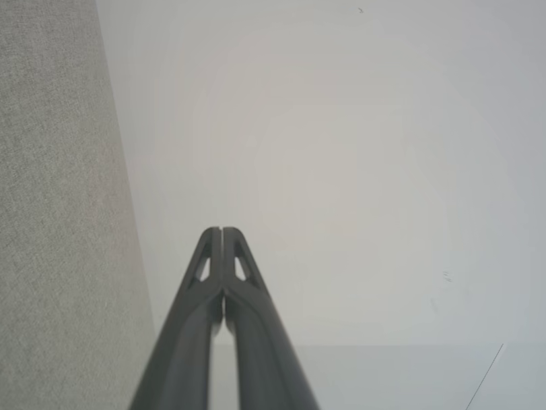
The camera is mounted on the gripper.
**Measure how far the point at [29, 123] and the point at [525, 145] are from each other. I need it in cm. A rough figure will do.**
66 cm

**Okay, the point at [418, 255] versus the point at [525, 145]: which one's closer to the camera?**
The point at [525, 145]

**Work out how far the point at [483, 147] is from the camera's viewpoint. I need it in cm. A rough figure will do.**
56 cm

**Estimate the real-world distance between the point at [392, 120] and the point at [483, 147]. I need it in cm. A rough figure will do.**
15 cm

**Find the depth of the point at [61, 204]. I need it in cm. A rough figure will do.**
22 cm

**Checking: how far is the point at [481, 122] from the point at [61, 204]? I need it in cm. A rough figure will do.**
58 cm

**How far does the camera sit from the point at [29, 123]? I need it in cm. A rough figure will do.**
19 cm

